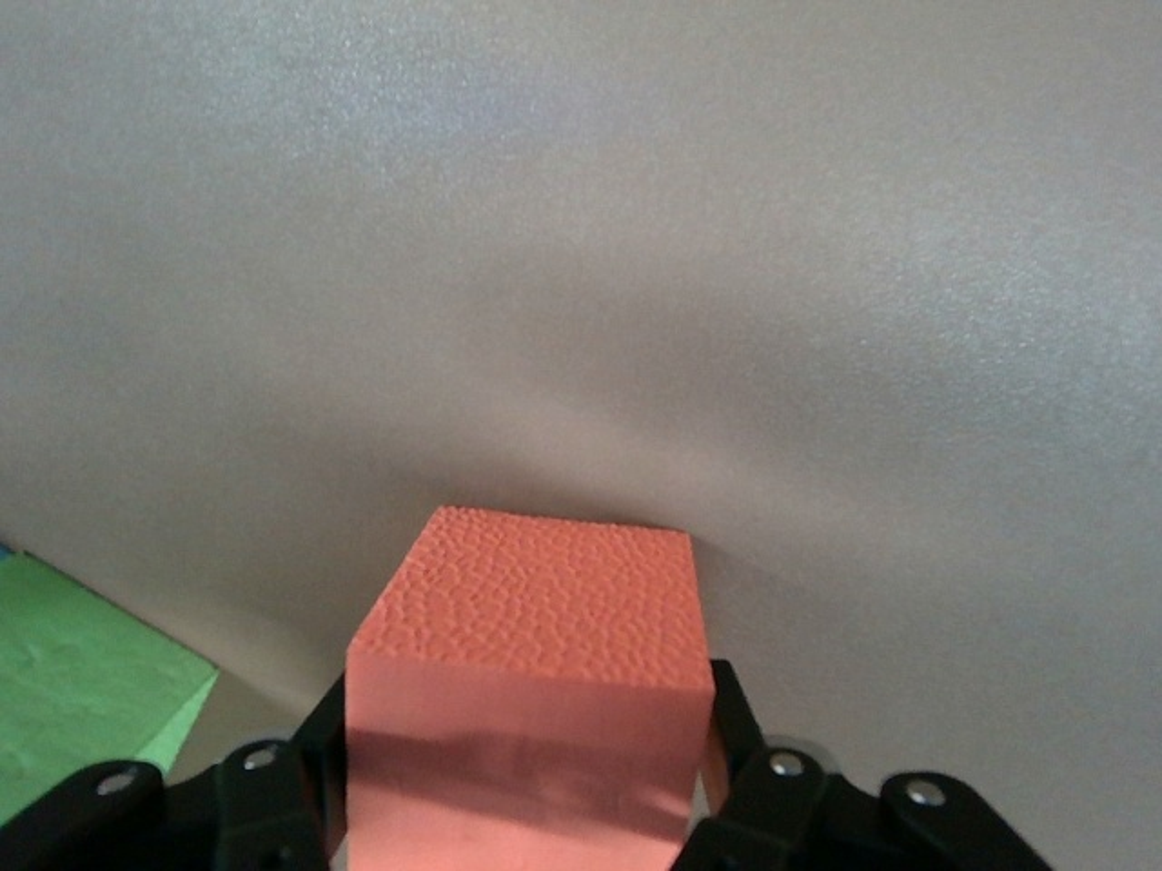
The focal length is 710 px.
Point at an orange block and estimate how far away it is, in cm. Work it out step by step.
Location: (531, 688)
Edges: (347, 689), (712, 689)
Span in the image = 712 - 347 = 365 px
True span ≈ 6.1 cm
Distance = focal length · true span / span in the image = 710 · 6.1 / 365 = 11.9 cm
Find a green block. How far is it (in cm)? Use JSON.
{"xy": [98, 688], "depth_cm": 16.5}
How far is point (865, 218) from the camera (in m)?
0.14
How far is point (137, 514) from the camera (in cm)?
17.7
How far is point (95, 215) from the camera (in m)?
0.15
